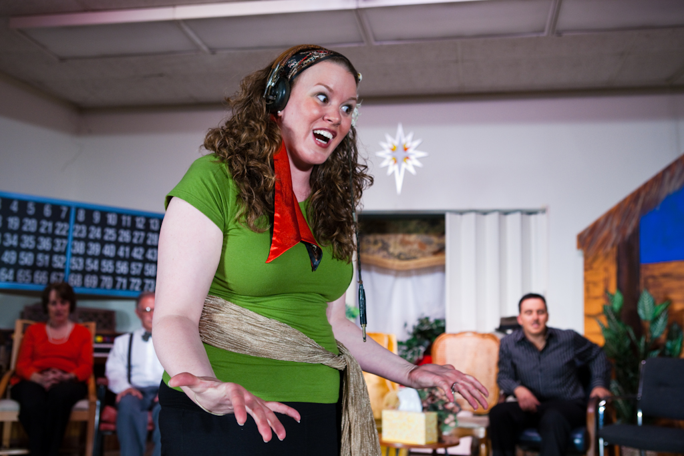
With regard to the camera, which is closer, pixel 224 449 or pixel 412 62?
pixel 224 449

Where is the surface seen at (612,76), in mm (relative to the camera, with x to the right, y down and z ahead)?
(2264, -1268, 5055)

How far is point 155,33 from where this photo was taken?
4.39 metres

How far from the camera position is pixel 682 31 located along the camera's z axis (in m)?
4.21

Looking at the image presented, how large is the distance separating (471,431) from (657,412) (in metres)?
1.12

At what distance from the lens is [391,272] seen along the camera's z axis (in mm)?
6637

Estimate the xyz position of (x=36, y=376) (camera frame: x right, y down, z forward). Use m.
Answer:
(-2.01, 0.98, 3.99)

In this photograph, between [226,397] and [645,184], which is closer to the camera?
[226,397]

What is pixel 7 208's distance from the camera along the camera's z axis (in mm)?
4715

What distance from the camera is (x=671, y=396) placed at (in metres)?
3.41

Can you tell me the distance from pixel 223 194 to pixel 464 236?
4764mm

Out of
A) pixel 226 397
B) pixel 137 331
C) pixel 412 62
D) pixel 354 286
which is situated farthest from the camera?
pixel 354 286

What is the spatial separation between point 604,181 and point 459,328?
180cm

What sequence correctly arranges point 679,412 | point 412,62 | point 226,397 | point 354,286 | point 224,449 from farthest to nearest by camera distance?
point 354,286 → point 412,62 → point 679,412 → point 224,449 → point 226,397

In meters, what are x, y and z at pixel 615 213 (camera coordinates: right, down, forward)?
(2.03, -0.10, 4.49)

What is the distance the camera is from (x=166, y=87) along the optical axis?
18.3 feet

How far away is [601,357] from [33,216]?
14.3 feet

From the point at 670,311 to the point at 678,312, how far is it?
110 mm

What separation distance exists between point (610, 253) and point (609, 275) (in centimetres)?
17

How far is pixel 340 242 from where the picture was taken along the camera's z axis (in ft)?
3.65

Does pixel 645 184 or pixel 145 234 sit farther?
pixel 145 234

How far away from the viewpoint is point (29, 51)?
4801 millimetres

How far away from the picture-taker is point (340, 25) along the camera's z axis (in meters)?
4.18
